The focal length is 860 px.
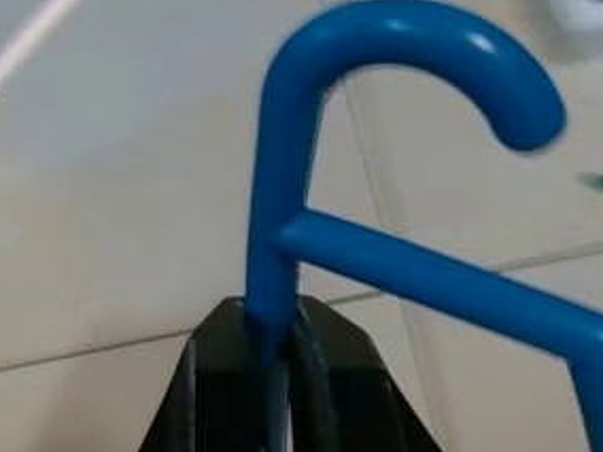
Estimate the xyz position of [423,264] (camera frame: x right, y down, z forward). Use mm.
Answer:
(12, 4, 89)

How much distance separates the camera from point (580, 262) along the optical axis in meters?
0.748

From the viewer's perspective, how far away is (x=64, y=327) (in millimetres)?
800

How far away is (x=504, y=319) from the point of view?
8.9cm

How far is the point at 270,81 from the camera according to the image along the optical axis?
86 millimetres

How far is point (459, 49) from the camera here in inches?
3.09

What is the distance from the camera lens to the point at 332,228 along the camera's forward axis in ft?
0.296

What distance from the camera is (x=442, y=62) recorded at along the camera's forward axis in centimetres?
8.0

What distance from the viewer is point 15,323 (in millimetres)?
804
